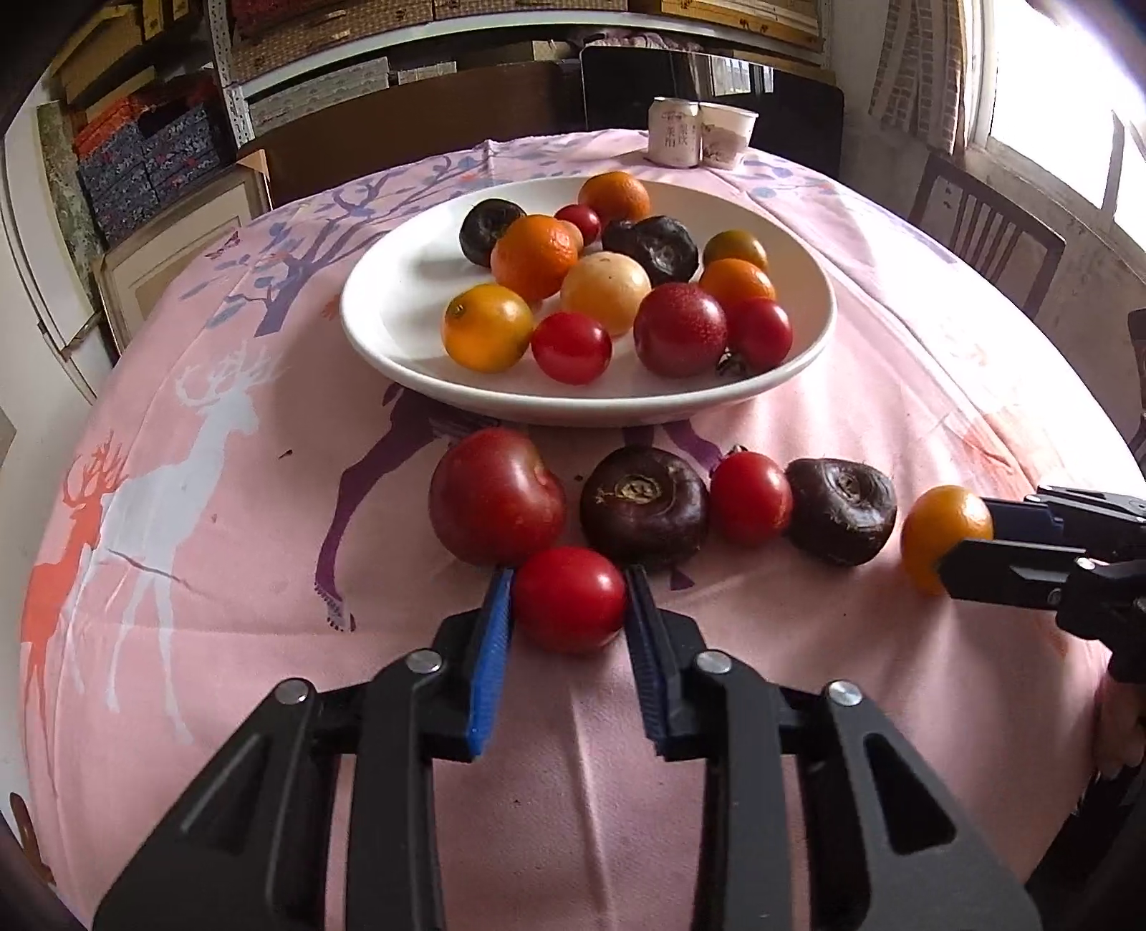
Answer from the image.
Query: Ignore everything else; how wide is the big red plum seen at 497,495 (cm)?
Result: 3.7 cm.
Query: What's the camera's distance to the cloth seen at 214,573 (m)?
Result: 0.134 m.
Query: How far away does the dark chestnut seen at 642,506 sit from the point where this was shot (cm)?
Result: 12.9 cm.
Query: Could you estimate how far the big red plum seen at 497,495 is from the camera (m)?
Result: 0.115 m.
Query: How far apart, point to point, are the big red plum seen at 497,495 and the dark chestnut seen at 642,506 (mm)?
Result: 44 mm.
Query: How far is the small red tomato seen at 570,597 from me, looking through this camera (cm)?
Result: 10.7 cm.
